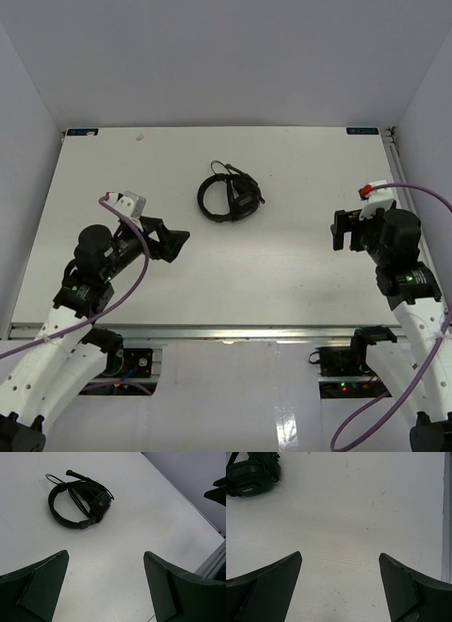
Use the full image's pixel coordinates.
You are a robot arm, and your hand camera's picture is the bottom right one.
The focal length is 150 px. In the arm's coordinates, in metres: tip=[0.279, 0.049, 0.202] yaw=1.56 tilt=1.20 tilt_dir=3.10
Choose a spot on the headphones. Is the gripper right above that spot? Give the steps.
Headphones: pixel (249, 475)
Spot straight below the gripper: (338, 572)
Offset right in the image ~ -0.188 m
Offset up in the image ~ 0.189 m
Image right, in the arm's axes = (cos(yaw), sin(yaw)) = (cos(1.56), sin(1.56)) = (0.011, 1.000)
Image up, in the arm's axes = (-sin(yaw), cos(yaw)) = (-1.000, 0.011)
Move = offset right * image right + offset up * image up = -0.188 * (0.011, 1.000) + 0.189 * (-1.000, 0.011) = (-0.191, -0.186) m
Target = tip + move = (0.279, 0.049) + (-0.191, -0.186) = (0.088, -0.137) m
Distance to move = sqrt((-0.191)**2 + (-0.186)**2) = 0.267 m
Lined up (within 0.02 m)? 0.267 >= 0.02, so no
